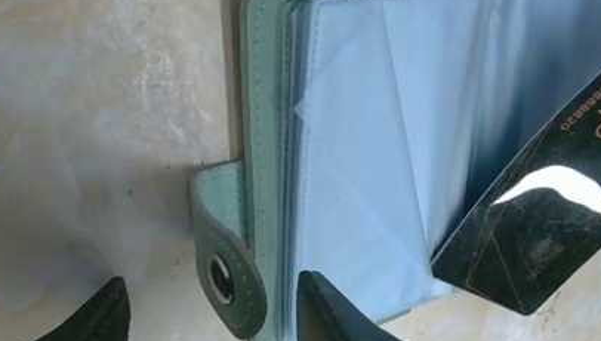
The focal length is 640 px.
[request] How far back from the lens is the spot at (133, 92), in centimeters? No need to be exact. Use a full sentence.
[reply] The camera is separated from the spot at (133, 92) by 14 cm.
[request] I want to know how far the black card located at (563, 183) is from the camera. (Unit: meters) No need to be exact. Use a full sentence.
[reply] The range from the camera to the black card located at (563, 183) is 0.20 m.
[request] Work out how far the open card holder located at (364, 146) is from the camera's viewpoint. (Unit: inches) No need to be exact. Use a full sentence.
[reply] The open card holder located at (364, 146) has a depth from the camera of 7 in.
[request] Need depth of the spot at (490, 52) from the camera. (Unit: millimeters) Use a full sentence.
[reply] The distance between the lens and the spot at (490, 52) is 191 mm.
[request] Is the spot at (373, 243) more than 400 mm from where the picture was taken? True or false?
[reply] False.
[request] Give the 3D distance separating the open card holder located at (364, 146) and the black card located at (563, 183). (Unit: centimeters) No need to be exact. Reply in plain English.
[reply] Straight-line distance, the open card holder located at (364, 146) to the black card located at (563, 183): 7 cm.
